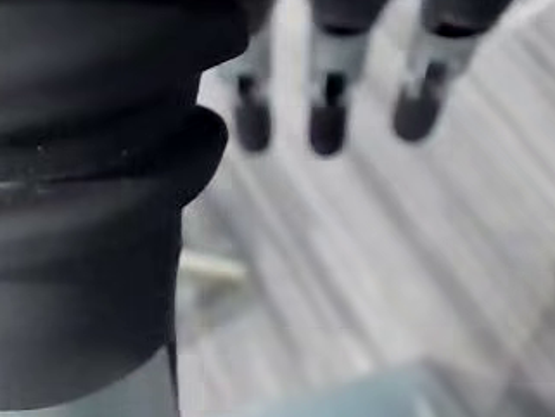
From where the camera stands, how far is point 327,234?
70.9cm

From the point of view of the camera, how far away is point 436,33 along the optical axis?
12.8 cm

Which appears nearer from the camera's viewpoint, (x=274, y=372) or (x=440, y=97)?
(x=440, y=97)

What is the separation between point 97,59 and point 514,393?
0.623 meters

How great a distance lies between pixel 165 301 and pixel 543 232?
1.924 ft

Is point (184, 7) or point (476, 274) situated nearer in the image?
point (184, 7)

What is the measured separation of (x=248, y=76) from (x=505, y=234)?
1.710 ft

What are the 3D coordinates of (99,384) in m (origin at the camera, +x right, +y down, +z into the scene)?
(-0.022, 0.022, 0.068)

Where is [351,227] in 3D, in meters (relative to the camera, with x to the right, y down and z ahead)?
(0.100, 0.025, 0.691)

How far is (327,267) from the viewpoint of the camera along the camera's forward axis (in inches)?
27.70

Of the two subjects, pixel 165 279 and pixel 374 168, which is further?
pixel 374 168

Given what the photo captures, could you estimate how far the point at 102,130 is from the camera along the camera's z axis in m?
0.054

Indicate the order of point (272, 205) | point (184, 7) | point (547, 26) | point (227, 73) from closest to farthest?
1. point (184, 7)
2. point (227, 73)
3. point (547, 26)
4. point (272, 205)

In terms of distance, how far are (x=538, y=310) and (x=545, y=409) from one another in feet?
0.346

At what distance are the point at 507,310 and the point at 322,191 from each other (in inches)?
11.21

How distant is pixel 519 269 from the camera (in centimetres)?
57.3

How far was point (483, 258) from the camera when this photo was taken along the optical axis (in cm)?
59.6

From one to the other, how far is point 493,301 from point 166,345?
58.3 centimetres

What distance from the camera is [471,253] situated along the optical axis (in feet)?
1.982

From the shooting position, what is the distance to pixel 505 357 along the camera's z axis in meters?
0.570

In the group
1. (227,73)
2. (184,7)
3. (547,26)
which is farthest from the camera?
(547,26)

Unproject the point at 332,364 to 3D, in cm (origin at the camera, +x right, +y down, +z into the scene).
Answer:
(7.3, 20.6, 68.5)

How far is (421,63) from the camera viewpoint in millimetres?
144
